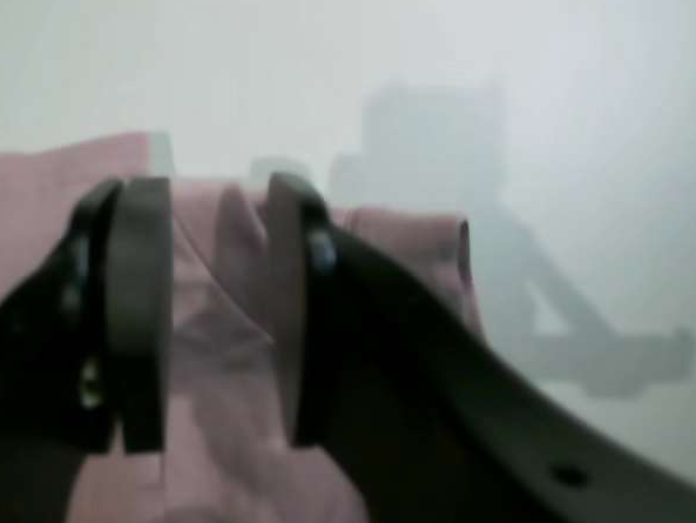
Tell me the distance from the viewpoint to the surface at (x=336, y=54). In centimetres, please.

Estimated at 21 centimetres.

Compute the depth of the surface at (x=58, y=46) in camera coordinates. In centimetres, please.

20 centimetres from the camera.

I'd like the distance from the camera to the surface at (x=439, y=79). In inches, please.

Around 9 inches.

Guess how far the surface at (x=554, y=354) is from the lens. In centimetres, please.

The surface at (x=554, y=354) sits about 22 centimetres away.

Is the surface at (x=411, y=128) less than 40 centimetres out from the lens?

Yes.

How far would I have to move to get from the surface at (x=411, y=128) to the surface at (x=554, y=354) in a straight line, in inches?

Estimated: 3 inches.

